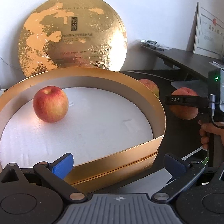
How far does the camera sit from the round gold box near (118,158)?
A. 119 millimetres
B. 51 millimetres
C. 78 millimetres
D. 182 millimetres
D. 182 millimetres
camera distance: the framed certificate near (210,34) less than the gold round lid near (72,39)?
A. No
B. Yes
A. No
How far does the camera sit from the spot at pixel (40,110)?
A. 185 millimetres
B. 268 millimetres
B. 268 millimetres
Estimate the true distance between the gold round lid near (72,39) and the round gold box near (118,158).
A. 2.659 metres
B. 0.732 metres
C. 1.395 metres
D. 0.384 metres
D. 0.384 metres
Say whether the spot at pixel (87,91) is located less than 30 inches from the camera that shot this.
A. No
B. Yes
B. Yes
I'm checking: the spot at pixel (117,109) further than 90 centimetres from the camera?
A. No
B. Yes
A. No
